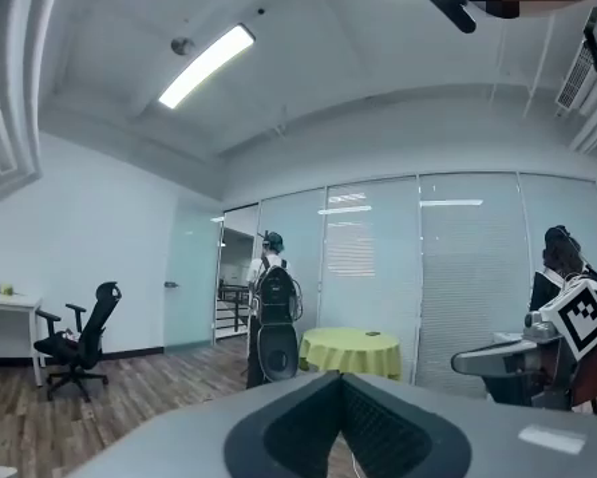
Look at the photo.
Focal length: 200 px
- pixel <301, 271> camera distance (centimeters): 249.0
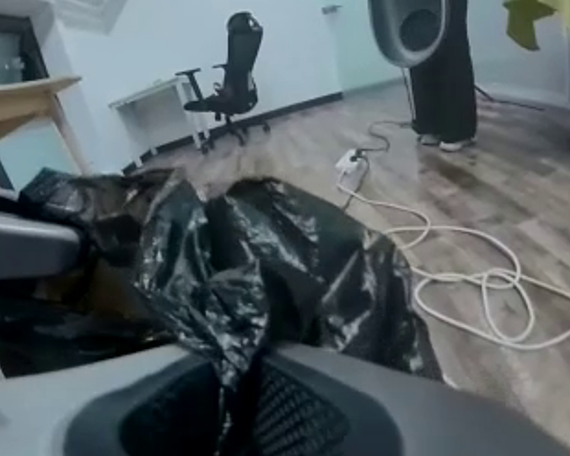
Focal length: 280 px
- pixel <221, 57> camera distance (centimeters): 268.3
